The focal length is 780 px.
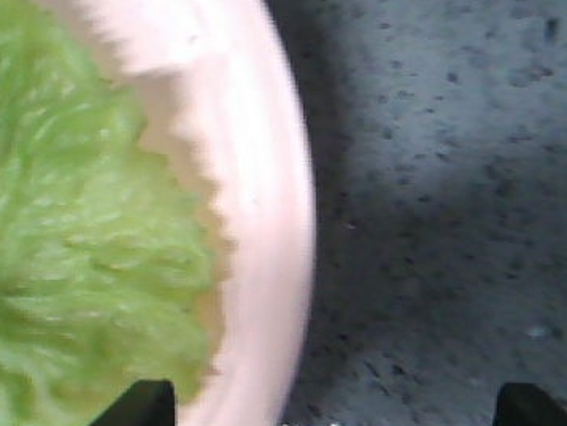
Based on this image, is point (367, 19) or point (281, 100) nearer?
point (281, 100)

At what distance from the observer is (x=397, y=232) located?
174 millimetres

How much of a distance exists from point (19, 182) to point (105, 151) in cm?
2.1

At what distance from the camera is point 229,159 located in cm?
16.9

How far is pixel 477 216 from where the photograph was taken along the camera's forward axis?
170 millimetres

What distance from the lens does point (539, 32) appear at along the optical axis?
0.555 ft

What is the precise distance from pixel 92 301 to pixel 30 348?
1.6 centimetres

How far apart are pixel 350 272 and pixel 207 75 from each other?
53mm

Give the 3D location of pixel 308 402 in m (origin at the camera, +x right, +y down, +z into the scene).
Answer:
(0.006, 0.043, 0.177)

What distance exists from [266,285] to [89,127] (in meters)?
0.05

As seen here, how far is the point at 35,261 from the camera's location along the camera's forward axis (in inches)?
6.85

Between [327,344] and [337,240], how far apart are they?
23mm

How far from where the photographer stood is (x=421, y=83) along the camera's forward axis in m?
0.17

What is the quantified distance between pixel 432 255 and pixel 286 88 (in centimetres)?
5.1

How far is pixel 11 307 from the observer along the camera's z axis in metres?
0.17

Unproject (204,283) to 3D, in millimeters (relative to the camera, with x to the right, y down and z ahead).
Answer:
(-17, 15, 171)

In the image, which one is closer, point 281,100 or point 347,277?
point 281,100

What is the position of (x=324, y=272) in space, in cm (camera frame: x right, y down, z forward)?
(0.9, 1.4, 17.7)

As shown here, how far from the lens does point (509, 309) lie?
0.17 meters

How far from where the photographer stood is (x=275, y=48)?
0.494ft
